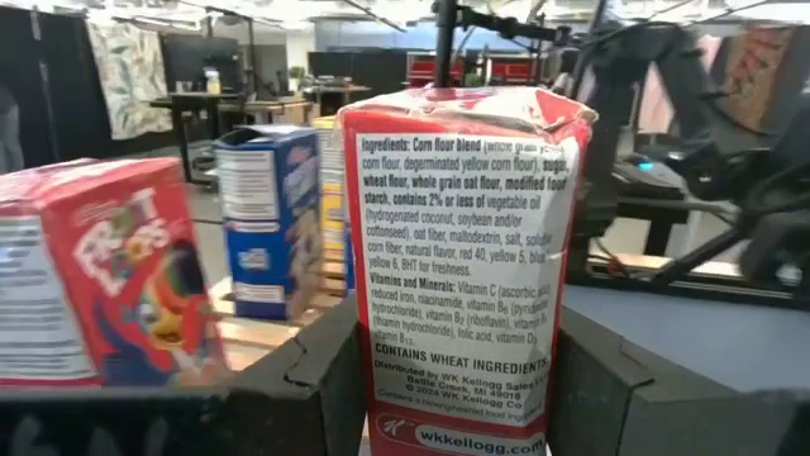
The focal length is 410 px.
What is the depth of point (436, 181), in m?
0.066
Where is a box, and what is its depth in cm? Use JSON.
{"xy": [380, 379], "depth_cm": 8.2}
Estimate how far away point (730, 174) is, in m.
0.423
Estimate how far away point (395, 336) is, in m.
0.078
